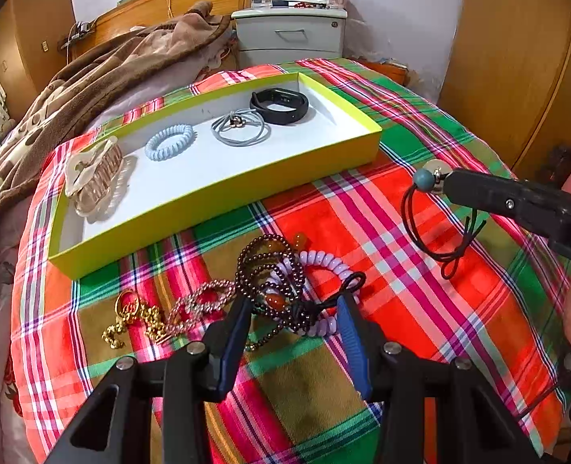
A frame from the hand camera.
Q1. From where the camera sits, does the spot at pixel (281, 150) lie nearer than the spot at pixel (340, 316)? True or false?
A1. false

Q2. closest to cam between the spot at pixel (225, 295) and the spot at pixel (399, 109)?
A2. the spot at pixel (225, 295)

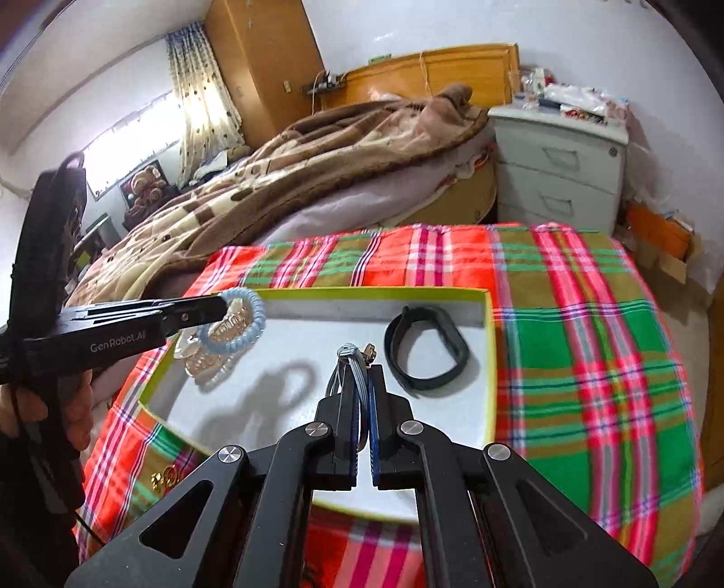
Q3. From where the camera sits, does the spot at pixel (466, 78) lie nearer than the spot at pixel (371, 487)? True or false?
A3. false

Q4. closest to cam between the spot at pixel (251, 286) and the spot at pixel (296, 439)?
A4. the spot at pixel (296, 439)

